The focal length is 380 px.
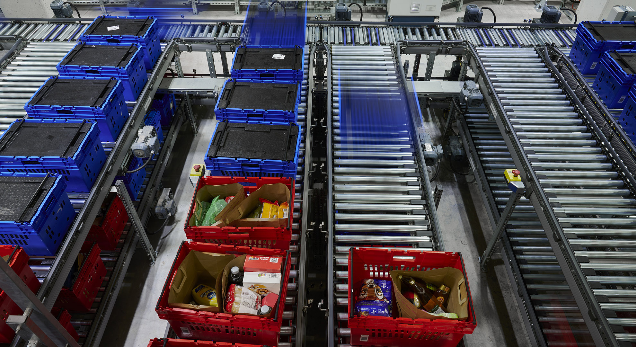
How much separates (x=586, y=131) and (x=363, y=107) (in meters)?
2.71

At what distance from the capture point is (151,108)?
6074 mm

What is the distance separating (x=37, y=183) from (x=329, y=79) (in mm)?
3582

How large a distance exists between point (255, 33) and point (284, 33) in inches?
21.5

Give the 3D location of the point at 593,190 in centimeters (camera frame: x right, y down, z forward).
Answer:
(288, 17, 396)

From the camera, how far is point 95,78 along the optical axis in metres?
4.66

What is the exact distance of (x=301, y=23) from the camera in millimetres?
6727

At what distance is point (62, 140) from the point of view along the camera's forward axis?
3672mm

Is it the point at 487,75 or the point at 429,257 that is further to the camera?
the point at 487,75

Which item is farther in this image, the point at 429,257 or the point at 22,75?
the point at 22,75

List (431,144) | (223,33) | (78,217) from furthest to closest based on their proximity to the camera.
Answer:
(223,33)
(431,144)
(78,217)

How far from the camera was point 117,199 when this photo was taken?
15.4ft

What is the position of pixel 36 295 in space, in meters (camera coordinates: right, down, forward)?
(-2.26, 0.98, 3.04)

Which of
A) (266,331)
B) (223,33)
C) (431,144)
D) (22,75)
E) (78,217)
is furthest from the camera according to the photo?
(223,33)

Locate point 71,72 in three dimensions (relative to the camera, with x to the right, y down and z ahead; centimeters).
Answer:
(-307, -125, 472)

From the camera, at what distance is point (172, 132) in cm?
634

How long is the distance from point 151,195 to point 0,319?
2.50m

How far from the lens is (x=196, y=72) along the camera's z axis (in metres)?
8.43

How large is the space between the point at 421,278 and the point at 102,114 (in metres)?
3.66

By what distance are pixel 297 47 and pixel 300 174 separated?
180cm

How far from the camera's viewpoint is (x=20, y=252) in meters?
2.91

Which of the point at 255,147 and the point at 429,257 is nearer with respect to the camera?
the point at 429,257

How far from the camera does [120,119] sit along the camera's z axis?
450cm
